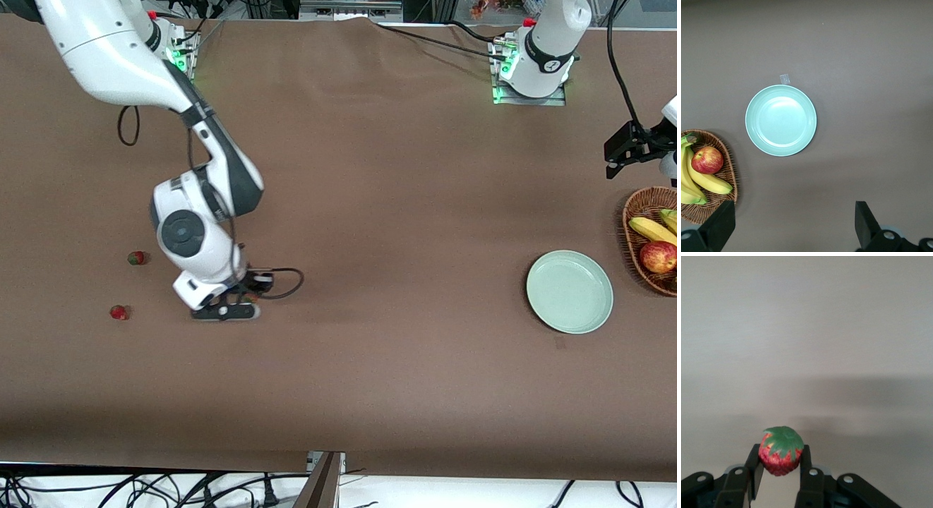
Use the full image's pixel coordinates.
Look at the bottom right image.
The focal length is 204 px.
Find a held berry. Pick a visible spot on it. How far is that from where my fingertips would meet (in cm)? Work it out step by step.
Where the fingertips would meet: at (782, 456), depth ~ 16.4 cm
Held berry: at (780, 450), depth ~ 13.1 cm
Ahead = object depth - fingertip depth = 13.1 - 16.4 = -3.3 cm
Right of the fingertips ~ 0.1 cm
Down from the fingertips ~ -1.6 cm
Total distance = sqrt(ahead**2 + right**2 + down**2) = sqrt((-3.3)**2 + 0.1**2 + (-1.6)**2) = 3.7 cm
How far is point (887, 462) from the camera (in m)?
0.213
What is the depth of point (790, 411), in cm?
21.6
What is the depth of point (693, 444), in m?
0.232
